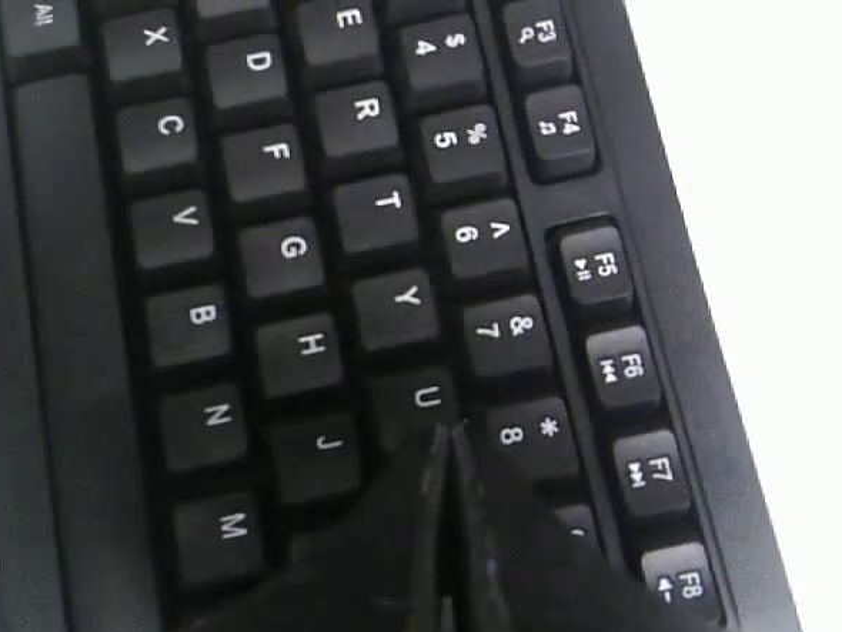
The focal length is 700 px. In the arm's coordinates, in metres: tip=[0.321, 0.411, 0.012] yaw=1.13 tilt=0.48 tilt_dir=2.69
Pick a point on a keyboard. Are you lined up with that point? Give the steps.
Keyboard: pixel (308, 231)
Spot straight below the gripper: (448, 507)
Error right in the image ≈ -0.027 m
Error up in the image ≈ 0.050 m
Image right, in the arm's axes = (cos(yaw), sin(yaw)) = (cos(1.13), sin(1.13)) = (0.427, 0.904)
Image up, in the arm's axes = (-sin(yaw), cos(yaw)) = (-0.904, 0.427)
Move = error right * image right + error up * image up = -0.027 * (0.427, 0.904) + 0.050 * (-0.904, 0.427) = (-0.057, -0.003) m
New position = tip + move = (0.321, 0.411) + (-0.057, -0.003) = (0.264, 0.408) m
Length of the move = sqrt((-0.057)^2 + (-0.003)^2) = 0.057 m
Lined up (within 0.02 m)? 0.057 >= 0.02, so no
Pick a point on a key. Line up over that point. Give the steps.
Key: pixel (204, 434)
Spot straight below the gripper: (448, 507)
Error right in the image ≈ -0.044 m
Error up in the image ≈ 0.013 m
Image right, in the arm's axes = (cos(yaw), sin(yaw)) = (cos(1.13), sin(1.13)) = (0.427, 0.904)
Image up, in the arm's axes = (-sin(yaw), cos(yaw)) = (-0.904, 0.427)
Move = error right * image right + error up * image up = -0.044 * (0.427, 0.904) + 0.013 * (-0.904, 0.427) = (-0.031, -0.034) m
New position = tip + move = (0.321, 0.411) + (-0.031, -0.034) = (0.290, 0.377) m
Length of the move = sqrt((-0.031)^2 + (-0.034)^2) = 0.046 m
Lined up before the move (within 0.02 m)? 0.046 >= 0.02, so no
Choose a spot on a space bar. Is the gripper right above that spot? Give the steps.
Space bar: pixel (113, 609)
Spot straight below the gripper: (448, 507)
Error right in the image ≈ -0.058 m
Error up in the image ≈ -0.017 m
Image right, in the arm's axes = (cos(yaw), sin(yaw)) = (cos(1.13), sin(1.13)) = (0.427, 0.904)
Image up, in the arm's axes = (-sin(yaw), cos(yaw)) = (-0.904, 0.427)
Move = error right * image right + error up * image up = -0.058 * (0.427, 0.904) + (-0.017) * (-0.904, 0.427) = (-0.009, -0.060) m
New position = tip + move = (0.321, 0.411) + (-0.009, -0.060) = (0.312, 0.351) m
Length of the move = sqrt((-0.009)^2 + (-0.060)^2) = 0.061 m
Lined up (within 0.02 m)? 0.061 >= 0.02, so no
